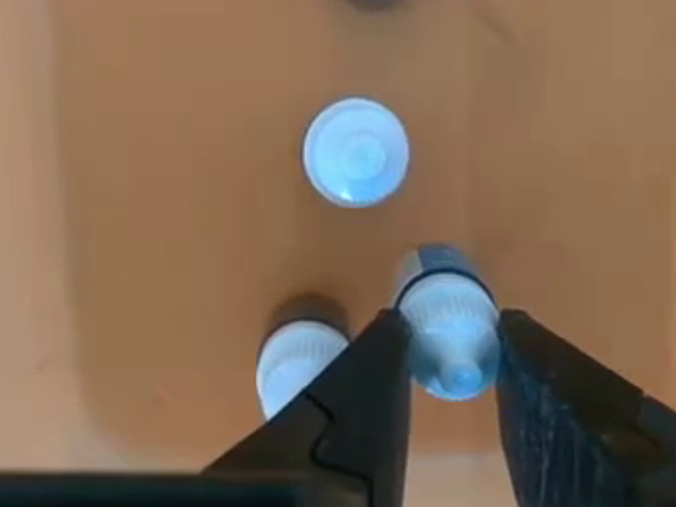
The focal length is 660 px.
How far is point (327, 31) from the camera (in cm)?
14.0
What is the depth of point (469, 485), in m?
0.157
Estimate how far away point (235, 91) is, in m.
0.139
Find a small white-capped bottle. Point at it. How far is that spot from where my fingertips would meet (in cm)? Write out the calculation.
Where the fingertips would meet: pixel (449, 361), depth ≈ 10.9 cm
Small white-capped bottle: pixel (446, 306), depth ≈ 10.5 cm
Ahead = object depth − fingertip depth = 10.5 − 10.9 = -0.4 cm
Right of the fingertips ≈ -0.1 cm
Down from the fingertips ≈ -0.9 cm
Total distance = √(ahead² + right² + down²) = √((-0.4)² + (-0.1)² + (-0.9)²) = 1.0 cm
